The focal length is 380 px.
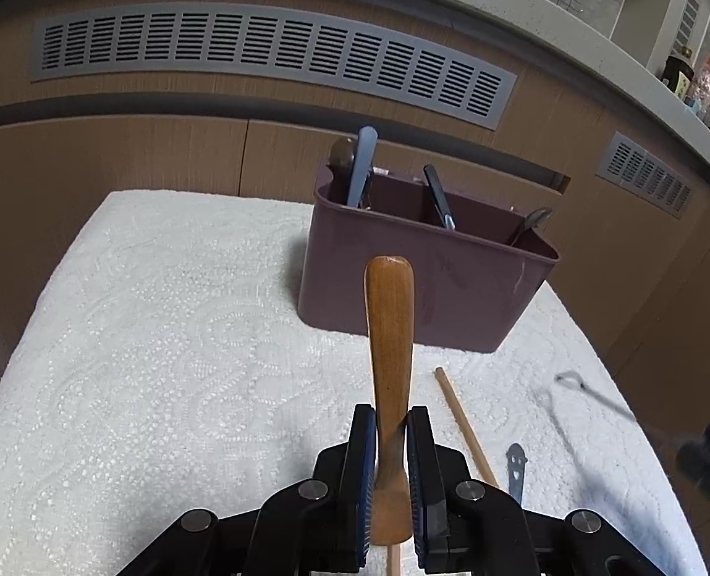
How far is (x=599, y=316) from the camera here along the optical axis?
2.250 feet

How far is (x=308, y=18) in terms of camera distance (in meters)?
0.32

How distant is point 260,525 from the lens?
0.204ft

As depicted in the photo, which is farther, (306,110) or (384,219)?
(306,110)

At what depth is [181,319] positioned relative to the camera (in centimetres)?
26.5

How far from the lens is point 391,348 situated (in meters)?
0.10

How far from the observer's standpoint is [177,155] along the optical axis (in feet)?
1.30

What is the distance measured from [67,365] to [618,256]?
79.6 cm

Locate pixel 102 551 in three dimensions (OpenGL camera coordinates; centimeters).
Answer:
(-13.4, -12.9, -12.6)

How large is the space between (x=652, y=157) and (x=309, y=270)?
23.22 inches

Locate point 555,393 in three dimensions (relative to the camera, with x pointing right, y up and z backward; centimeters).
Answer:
(17.7, -9.2, -29.5)

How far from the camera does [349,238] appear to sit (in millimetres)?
244

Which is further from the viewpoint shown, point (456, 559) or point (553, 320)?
point (553, 320)

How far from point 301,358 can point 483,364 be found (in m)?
0.15

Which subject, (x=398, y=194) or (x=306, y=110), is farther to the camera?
(x=306, y=110)

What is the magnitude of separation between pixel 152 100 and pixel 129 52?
2.74 inches

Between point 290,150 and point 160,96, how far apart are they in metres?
0.17

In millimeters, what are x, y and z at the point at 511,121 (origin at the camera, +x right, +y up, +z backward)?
(192, 215, -420)

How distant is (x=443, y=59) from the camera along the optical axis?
366 millimetres

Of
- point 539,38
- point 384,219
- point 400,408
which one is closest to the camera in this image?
point 400,408

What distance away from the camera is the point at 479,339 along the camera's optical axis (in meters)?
0.31

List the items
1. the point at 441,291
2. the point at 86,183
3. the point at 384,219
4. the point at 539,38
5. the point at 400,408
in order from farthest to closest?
1. the point at 86,183
2. the point at 539,38
3. the point at 441,291
4. the point at 384,219
5. the point at 400,408

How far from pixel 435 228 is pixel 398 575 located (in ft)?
0.68
